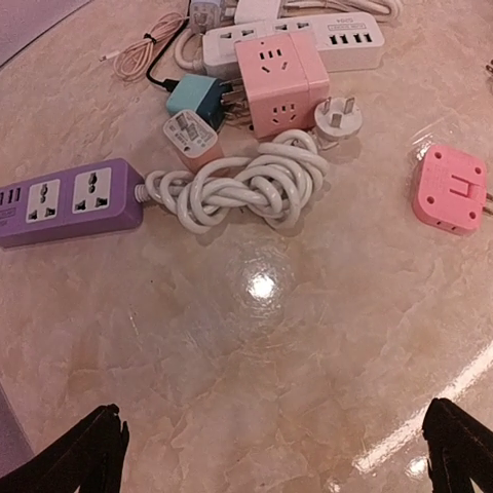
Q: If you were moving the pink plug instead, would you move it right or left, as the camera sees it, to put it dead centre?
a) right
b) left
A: b)
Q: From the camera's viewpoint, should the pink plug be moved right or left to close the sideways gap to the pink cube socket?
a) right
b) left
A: b)
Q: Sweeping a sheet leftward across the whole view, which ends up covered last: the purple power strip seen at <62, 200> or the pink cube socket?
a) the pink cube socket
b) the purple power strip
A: b)
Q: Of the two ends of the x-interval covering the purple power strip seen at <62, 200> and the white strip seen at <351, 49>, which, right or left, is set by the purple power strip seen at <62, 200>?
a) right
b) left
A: b)
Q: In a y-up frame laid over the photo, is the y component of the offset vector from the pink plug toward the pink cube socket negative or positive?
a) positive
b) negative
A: a)
